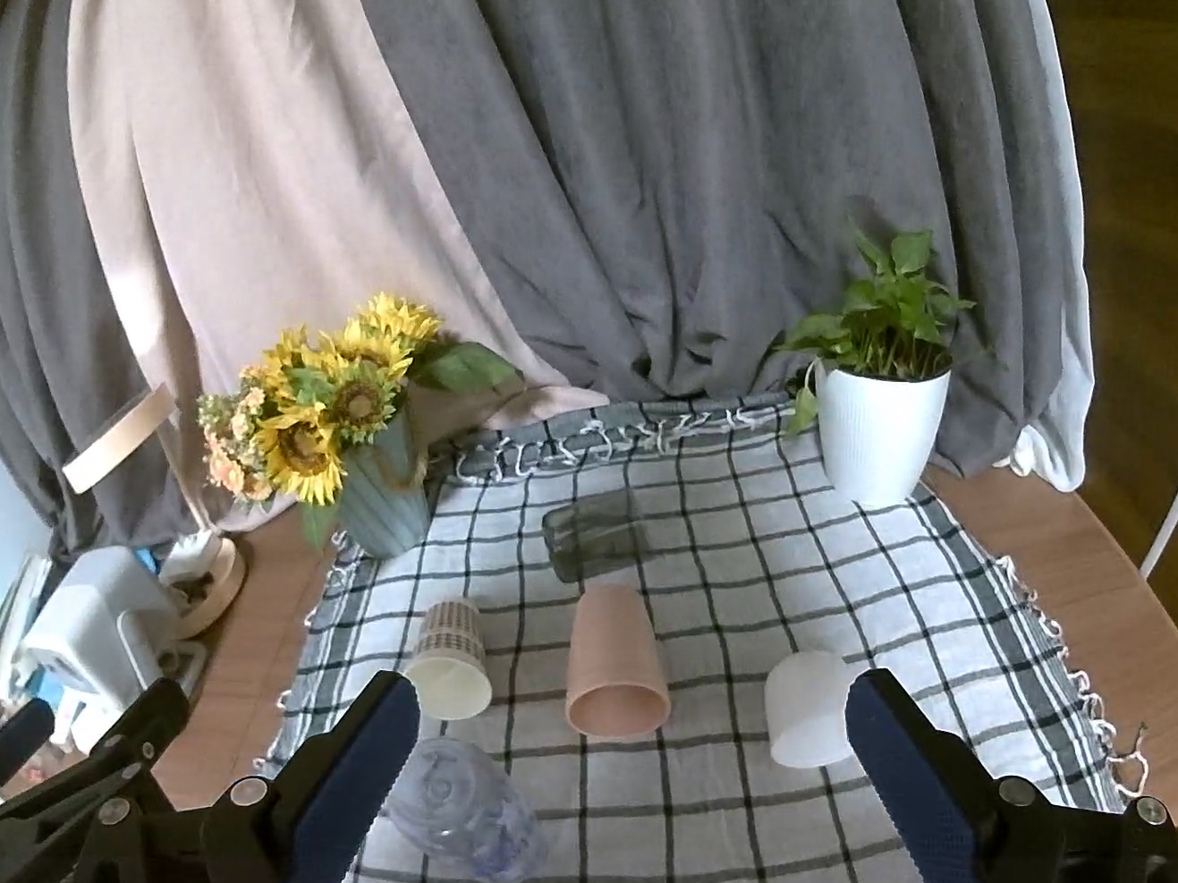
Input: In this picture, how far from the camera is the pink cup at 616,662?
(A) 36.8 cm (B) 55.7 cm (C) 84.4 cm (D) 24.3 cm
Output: (A)
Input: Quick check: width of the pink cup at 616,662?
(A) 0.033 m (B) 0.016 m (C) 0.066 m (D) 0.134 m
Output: (C)
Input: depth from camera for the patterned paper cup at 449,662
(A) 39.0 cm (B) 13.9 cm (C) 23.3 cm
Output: (A)
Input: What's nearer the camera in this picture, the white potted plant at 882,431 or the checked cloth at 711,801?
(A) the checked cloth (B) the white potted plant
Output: (A)
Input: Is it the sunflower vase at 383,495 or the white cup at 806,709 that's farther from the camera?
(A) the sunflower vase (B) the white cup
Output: (A)
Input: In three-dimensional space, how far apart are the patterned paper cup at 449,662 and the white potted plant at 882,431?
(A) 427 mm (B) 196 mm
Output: (A)
